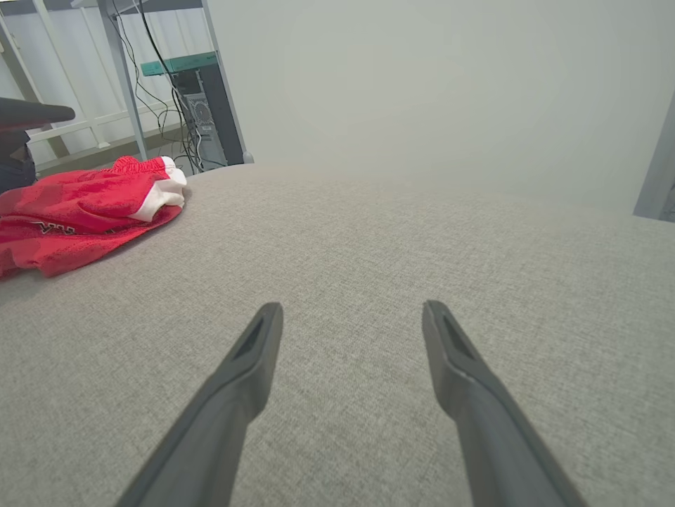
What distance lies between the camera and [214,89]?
64.64 inches

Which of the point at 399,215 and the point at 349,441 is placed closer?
the point at 349,441

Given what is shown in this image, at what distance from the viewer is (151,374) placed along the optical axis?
0.17 metres

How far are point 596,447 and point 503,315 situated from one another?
66 mm

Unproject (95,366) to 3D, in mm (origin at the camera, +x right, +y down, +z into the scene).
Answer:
(-122, 57, 179)

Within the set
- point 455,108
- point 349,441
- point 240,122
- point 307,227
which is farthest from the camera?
point 240,122

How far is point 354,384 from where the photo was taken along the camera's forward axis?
0.14m

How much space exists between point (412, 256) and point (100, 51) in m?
2.95

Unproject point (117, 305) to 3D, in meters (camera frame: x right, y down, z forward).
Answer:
(-0.137, 0.033, 0.222)

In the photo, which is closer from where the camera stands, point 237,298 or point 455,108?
point 237,298

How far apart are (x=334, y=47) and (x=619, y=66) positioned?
490 mm

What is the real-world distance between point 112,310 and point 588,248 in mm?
298

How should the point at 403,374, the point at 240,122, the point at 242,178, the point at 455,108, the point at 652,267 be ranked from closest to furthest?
the point at 403,374 → the point at 652,267 → the point at 242,178 → the point at 455,108 → the point at 240,122

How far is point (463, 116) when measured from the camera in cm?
59.7

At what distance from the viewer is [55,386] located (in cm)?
17.4

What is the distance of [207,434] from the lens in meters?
0.07

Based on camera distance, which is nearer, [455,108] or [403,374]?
[403,374]

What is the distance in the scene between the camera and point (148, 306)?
21.5 cm

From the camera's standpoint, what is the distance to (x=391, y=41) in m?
0.62

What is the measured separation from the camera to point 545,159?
54.0cm

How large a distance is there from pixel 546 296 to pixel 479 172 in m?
0.50

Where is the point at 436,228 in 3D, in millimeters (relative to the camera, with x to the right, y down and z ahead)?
(73, -18, 255)

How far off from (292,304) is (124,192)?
0.20 meters
